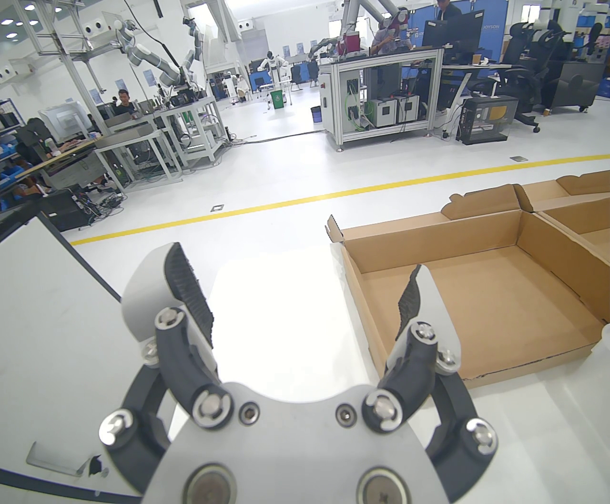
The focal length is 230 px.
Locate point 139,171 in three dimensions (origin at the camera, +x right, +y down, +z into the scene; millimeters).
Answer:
(-2561, -1362, 3599)

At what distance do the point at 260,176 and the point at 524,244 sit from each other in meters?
2.63

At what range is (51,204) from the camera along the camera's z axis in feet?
7.77

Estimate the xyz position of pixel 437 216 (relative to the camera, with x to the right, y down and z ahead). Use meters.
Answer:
(0.340, -0.093, 0.546)

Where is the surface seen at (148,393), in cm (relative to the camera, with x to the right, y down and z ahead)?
(-4.8, 4.5, 7.1)

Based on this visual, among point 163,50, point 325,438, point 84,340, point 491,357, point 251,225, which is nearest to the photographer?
point 325,438

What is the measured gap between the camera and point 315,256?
1.502ft

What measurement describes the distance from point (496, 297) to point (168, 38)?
5896 millimetres

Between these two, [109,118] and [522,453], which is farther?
[109,118]

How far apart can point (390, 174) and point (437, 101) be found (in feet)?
4.40

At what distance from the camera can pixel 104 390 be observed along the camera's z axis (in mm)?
432

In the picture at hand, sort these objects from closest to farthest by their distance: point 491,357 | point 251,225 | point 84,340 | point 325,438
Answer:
1. point 325,438
2. point 491,357
3. point 84,340
4. point 251,225

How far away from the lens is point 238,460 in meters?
0.05

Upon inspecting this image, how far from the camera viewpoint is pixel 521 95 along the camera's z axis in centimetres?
244.0

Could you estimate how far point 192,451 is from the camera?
0.05 metres

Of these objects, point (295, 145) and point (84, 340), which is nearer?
point (84, 340)

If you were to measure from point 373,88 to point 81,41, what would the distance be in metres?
4.22

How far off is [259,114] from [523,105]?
16.489ft

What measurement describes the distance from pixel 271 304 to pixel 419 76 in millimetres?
3583

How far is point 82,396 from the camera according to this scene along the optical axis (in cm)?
38.9

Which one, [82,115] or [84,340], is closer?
[84,340]

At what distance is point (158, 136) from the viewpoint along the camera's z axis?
3.03 m

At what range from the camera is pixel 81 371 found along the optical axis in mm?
399
